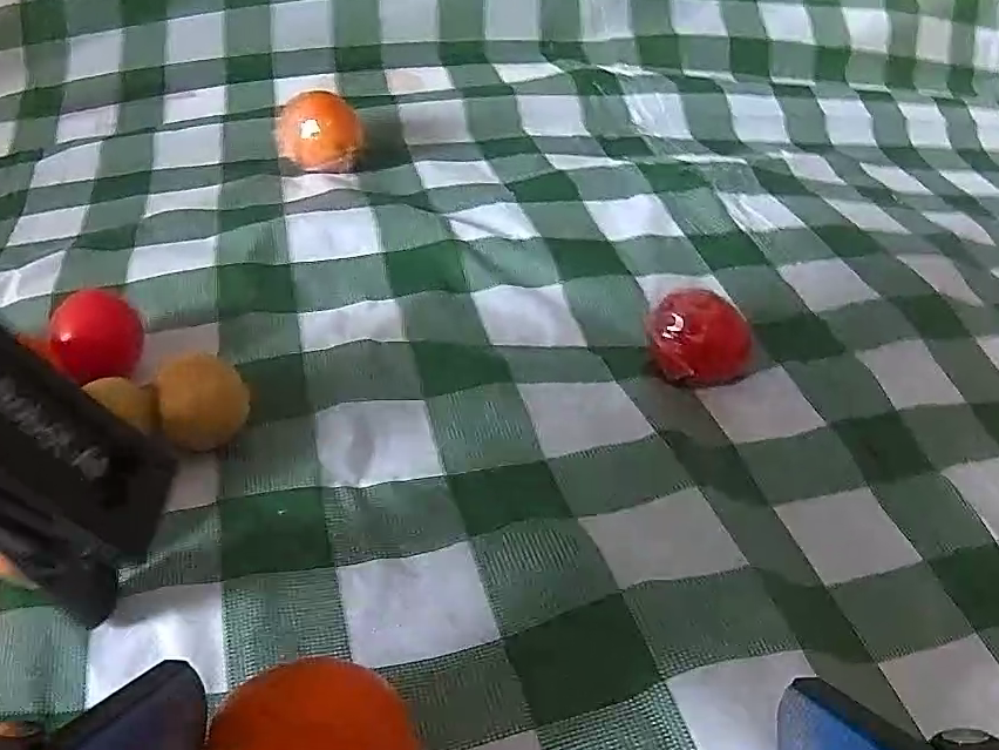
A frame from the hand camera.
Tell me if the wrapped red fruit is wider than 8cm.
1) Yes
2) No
2
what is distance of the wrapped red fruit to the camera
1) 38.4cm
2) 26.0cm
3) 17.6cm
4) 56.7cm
2
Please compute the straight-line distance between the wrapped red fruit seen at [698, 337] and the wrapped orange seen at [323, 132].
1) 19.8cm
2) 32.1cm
1
